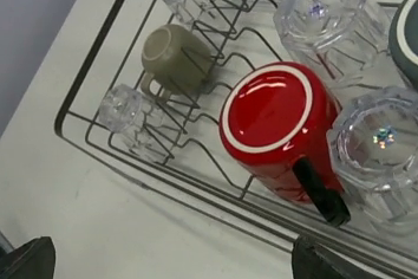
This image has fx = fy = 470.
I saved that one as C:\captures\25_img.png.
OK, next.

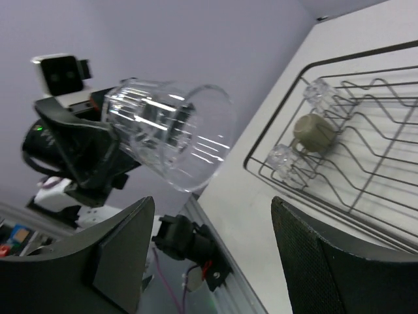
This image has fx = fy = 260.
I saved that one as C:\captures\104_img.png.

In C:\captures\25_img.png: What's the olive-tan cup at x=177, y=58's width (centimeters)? About 7.2 cm.
